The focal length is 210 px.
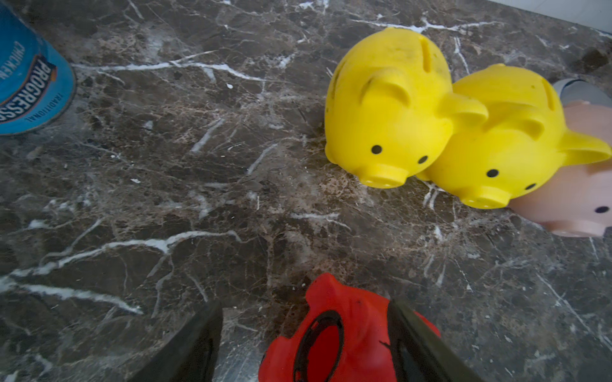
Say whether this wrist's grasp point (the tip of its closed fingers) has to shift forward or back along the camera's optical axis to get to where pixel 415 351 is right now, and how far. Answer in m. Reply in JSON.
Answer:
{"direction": "back", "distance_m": 0.021}

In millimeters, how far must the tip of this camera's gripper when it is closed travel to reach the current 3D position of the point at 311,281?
101

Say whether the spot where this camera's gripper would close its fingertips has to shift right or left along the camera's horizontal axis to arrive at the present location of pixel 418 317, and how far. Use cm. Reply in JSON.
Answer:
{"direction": "right", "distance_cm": 4.3}

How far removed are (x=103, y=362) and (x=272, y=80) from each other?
0.868 feet

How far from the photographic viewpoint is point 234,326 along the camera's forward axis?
0.17 metres

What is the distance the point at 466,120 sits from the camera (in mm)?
140

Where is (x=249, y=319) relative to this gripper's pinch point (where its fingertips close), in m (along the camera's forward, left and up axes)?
(0.080, 0.045, -0.048)

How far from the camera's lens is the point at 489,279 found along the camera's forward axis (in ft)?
0.76

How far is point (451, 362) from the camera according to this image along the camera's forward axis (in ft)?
0.20

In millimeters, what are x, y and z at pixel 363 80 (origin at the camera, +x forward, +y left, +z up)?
(145, -40, 70)

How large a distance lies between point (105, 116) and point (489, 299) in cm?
41.0

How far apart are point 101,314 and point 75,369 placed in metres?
0.03

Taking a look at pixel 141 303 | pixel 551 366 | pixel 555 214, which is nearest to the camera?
pixel 141 303

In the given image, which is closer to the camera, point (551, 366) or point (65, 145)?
point (65, 145)

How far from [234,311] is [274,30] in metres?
0.28

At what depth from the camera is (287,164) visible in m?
0.21

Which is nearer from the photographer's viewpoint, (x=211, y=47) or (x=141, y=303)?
(x=141, y=303)

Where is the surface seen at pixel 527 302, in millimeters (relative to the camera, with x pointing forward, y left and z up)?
(233, -245, -115)

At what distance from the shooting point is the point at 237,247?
0.19 meters

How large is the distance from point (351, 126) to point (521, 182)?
14.3 cm

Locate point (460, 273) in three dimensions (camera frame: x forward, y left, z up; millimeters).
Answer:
(225, -165, -82)

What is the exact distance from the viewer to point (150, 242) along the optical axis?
174 millimetres

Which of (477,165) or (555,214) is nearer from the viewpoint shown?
(477,165)

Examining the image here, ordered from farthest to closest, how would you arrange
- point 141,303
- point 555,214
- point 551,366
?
point 551,366 → point 555,214 → point 141,303

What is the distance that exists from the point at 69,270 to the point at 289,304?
0.17 metres

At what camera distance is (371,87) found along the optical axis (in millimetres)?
132

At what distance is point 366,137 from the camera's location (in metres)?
0.15
